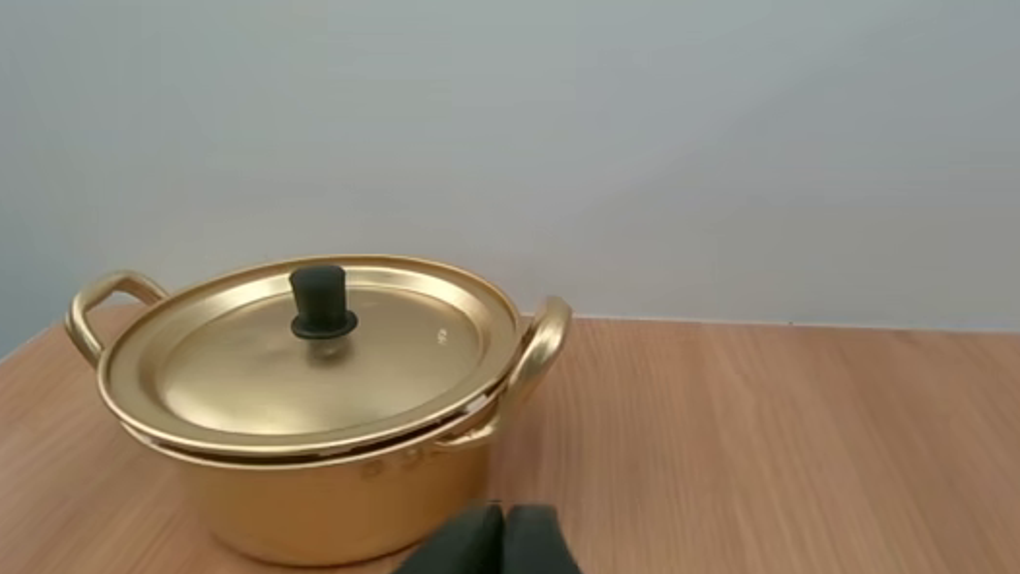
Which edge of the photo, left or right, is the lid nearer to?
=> left
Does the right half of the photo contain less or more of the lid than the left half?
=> less
